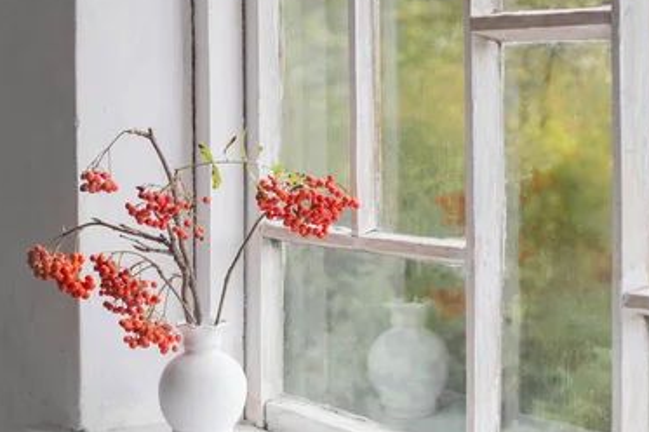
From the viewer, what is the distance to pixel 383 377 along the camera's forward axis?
142 cm

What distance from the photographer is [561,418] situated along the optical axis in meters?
1.19

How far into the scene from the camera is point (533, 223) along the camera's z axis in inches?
48.2

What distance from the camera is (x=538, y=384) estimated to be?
1218 mm

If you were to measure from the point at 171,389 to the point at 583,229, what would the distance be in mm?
590

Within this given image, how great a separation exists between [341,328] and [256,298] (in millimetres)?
173

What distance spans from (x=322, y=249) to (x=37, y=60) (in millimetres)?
523

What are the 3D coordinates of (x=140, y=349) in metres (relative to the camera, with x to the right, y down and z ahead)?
(-0.27, 0.19, 1.64)

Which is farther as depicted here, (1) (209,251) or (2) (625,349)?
(1) (209,251)

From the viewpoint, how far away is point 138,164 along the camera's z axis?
1623mm

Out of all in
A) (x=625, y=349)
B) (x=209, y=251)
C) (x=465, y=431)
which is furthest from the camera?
(x=209, y=251)

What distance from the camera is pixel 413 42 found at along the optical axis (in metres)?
1.38

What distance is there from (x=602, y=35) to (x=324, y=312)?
562 mm

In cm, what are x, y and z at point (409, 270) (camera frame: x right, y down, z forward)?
(10, 7, 138)

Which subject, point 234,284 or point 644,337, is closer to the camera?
point 644,337

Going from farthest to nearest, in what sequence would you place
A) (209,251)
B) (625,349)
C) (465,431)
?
(209,251)
(465,431)
(625,349)

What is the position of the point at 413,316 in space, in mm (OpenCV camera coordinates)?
(106, 120, 1372)

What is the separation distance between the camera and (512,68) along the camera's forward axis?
1250mm

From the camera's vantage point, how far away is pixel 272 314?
63.5 inches

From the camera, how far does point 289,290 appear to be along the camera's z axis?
1594mm

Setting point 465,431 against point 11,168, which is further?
point 11,168

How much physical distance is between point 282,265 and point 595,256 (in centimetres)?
56

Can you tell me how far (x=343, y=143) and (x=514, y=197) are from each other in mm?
324
